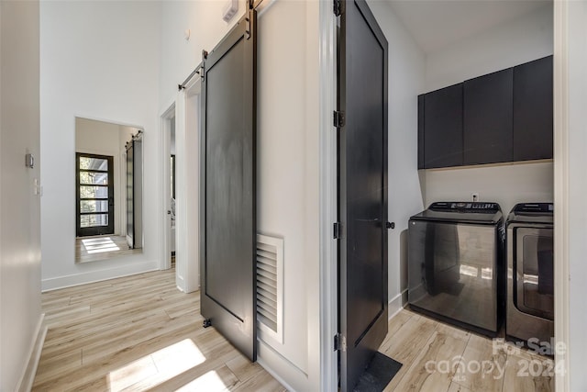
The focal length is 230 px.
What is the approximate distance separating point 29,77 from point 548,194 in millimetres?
4057

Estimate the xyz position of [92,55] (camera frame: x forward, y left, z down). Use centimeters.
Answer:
(304, 261, -182)

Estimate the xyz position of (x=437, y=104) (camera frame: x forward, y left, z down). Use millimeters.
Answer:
(2434, -1501, -953)

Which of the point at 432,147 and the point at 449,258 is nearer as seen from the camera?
the point at 449,258

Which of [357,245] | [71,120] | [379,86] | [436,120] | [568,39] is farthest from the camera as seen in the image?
[71,120]

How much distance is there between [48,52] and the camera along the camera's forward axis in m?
2.76

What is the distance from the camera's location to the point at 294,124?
4.42ft

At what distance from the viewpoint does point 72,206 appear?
2.93 m

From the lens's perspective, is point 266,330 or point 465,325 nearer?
point 266,330

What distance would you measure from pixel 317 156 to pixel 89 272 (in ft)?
11.5

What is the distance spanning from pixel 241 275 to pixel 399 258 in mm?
1578

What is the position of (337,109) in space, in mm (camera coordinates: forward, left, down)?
(1251, -238, -460)

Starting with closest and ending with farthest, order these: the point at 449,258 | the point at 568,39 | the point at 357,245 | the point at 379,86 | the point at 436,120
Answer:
the point at 568,39 → the point at 357,245 → the point at 379,86 → the point at 449,258 → the point at 436,120

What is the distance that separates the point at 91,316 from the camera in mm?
2191

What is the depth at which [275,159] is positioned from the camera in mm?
1474

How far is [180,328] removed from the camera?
2.00 metres

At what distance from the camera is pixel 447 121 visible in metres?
2.38

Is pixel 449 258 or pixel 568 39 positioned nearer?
pixel 568 39

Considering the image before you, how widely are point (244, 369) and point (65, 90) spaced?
370 centimetres

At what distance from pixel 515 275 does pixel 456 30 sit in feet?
7.76

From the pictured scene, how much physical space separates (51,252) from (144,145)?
1703mm

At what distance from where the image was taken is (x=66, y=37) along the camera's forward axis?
288cm

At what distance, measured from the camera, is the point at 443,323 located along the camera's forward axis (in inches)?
80.2
